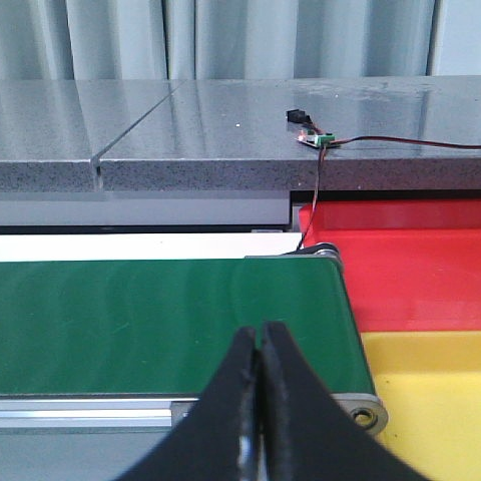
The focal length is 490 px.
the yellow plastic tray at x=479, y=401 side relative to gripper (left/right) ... Right
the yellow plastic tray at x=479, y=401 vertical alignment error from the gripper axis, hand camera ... Down: 6.4 inches
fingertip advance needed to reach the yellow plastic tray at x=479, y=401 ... 7.3 inches
